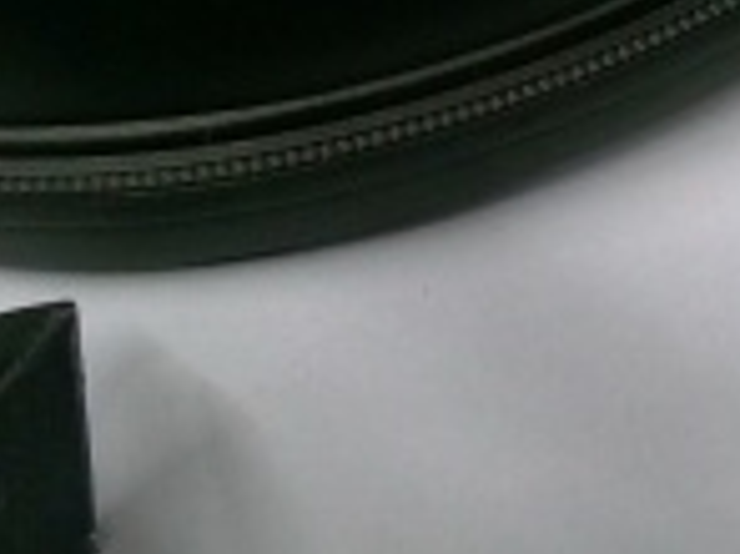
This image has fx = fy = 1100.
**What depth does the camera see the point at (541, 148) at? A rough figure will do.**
11 cm

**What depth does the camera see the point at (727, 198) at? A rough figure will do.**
12 cm

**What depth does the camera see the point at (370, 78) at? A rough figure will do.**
10 cm

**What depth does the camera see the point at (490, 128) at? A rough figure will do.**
10 cm

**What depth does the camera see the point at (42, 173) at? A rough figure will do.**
10 cm

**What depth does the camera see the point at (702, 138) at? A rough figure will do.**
12 cm

